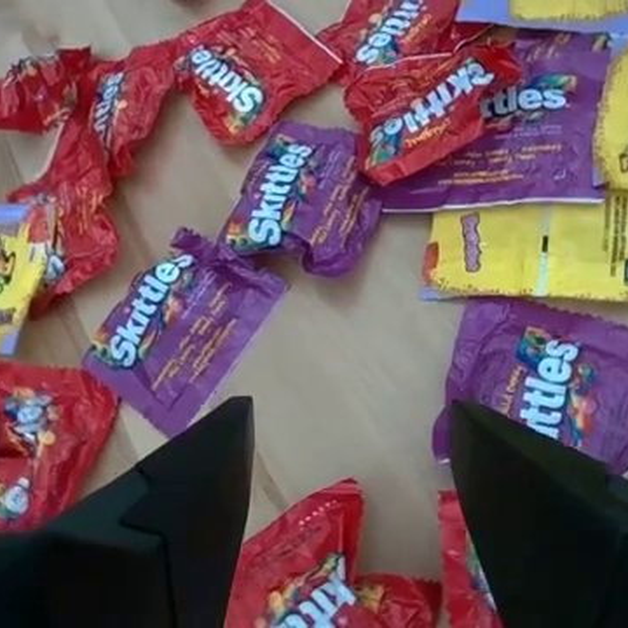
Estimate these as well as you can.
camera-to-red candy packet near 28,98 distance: 12.4 inches
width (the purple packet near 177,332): 2.3 inches
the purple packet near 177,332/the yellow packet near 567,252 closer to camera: the yellow packet
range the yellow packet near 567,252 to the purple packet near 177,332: 6.3 inches
